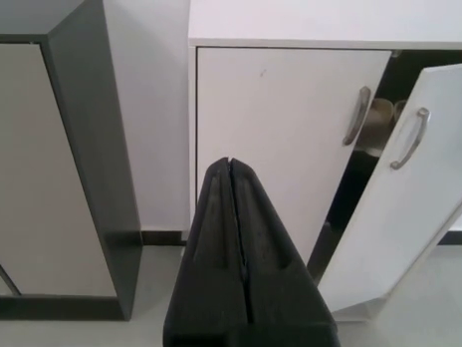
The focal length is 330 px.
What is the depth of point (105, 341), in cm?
74.2
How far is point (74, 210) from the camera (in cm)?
52.6
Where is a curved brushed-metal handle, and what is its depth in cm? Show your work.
Location: (364, 93)
Edges: (348, 144), (368, 86)
Apparent size = √((368 − 348)² + (144 − 86)²) = 61 px
Actual size ≈ 7.9 cm
Distance from the camera = focal length × actual size ÷ apparent size = 330 × 7.9 ÷ 61 = 42.7 cm
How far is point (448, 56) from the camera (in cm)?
37.9
